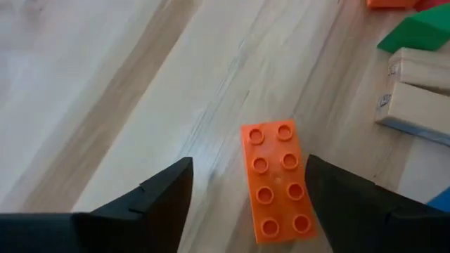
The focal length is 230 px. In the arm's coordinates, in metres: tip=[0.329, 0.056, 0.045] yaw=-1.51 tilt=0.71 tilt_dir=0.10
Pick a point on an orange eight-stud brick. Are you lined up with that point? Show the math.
Orange eight-stud brick: at (275, 180)
Spot straight below the gripper: (246, 173)
Offset right in the image ≈ 0.016 m
Offset up in the image ≈ -0.004 m
Image right, in the arm's axes = (cos(yaw), sin(yaw)) = (cos(-1.51), sin(-1.51)) = (0.061, -0.998)
Image up, in the arm's axes = (-sin(yaw), cos(yaw)) = (0.998, 0.061)
Move = offset right * image right + offset up * image up = 0.016 * (0.061, -0.998) + (-0.004) * (0.998, 0.061) = (-0.003, -0.016) m
New position = tip + move = (0.329, 0.056) + (-0.003, -0.016) = (0.326, 0.040) m
Distance to move = sqrt((-0.003)^2 + (-0.016)^2) = 0.016 m
Lined up (within 0.02 m)? 0.016 < 0.02, so yes
